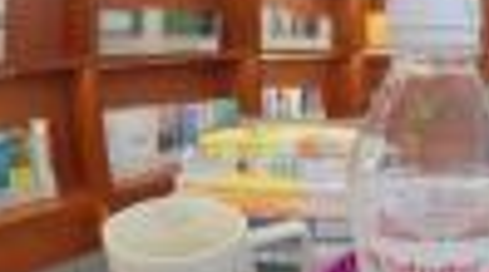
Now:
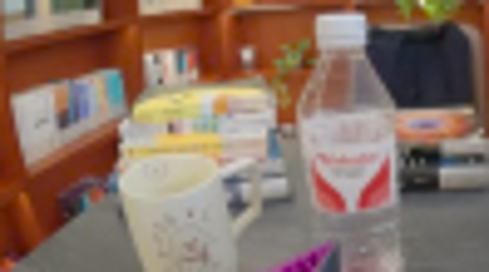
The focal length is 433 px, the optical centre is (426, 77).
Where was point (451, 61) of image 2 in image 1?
out of view
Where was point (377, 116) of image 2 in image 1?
out of view
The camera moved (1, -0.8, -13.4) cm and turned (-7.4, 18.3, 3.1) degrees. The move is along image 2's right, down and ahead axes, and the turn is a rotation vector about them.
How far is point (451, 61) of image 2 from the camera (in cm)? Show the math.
In image 1: out of view, so can't triangulate
Depth ≈ 113.2 cm
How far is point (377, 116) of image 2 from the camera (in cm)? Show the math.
In image 1: out of view, so can't triangulate
Depth ≈ 25.5 cm
